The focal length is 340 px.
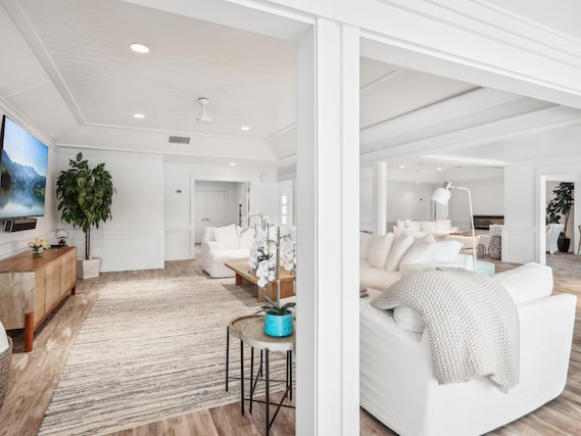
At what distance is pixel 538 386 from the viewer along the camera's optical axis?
6.78 ft

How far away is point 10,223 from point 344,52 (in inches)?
144

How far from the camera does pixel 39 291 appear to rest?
9.66ft

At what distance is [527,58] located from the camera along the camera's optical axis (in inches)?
78.7

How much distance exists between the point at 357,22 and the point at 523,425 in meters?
2.28

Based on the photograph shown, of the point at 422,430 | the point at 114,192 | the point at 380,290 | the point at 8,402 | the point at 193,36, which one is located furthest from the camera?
the point at 114,192

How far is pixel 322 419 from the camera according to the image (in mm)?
1376

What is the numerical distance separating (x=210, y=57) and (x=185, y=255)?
219 inches

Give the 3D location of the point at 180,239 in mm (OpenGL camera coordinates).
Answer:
(-2557, -496, -7799)

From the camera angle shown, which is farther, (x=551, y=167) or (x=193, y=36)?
(x=551, y=167)

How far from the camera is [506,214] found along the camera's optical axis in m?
8.14

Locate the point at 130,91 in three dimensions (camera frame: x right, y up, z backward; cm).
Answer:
(-189, 149, -395)

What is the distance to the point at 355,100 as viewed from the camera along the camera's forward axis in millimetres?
1437

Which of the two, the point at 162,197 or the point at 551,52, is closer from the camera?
the point at 551,52

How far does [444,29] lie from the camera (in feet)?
5.49

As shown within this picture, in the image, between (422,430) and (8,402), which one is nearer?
(422,430)

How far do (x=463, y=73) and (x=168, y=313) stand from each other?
3579 millimetres

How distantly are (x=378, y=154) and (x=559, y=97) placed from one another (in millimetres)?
3231

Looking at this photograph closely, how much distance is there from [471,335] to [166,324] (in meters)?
2.92

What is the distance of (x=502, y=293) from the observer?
5.85ft

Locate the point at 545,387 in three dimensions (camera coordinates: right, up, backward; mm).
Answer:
(1532, -1020, -2120)

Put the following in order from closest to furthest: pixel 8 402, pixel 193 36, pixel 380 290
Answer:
pixel 8 402
pixel 193 36
pixel 380 290

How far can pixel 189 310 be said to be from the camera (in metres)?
3.97
